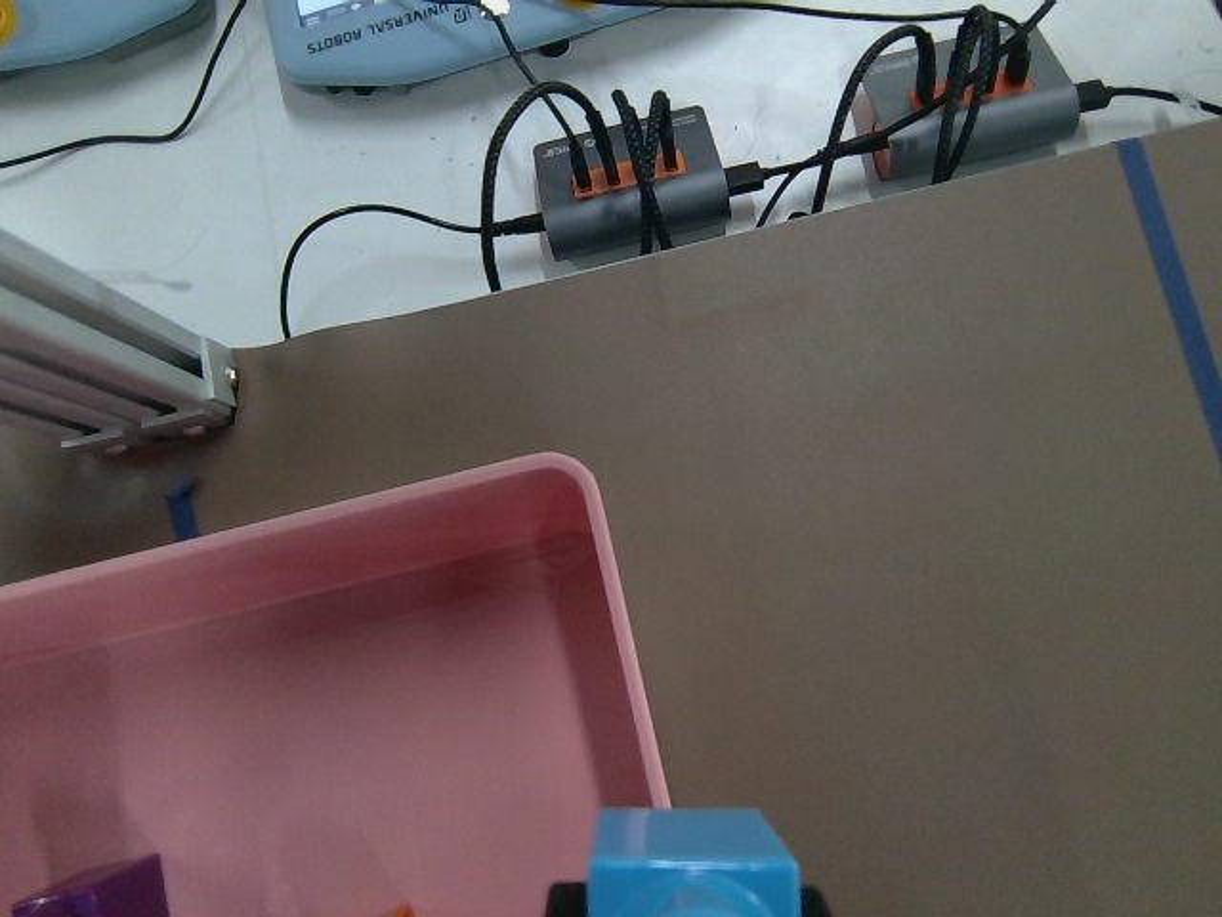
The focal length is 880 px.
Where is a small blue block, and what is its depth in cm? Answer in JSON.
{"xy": [692, 858], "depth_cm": 12.7}
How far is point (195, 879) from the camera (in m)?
0.335
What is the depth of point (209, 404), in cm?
34.4
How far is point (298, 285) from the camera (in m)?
0.491
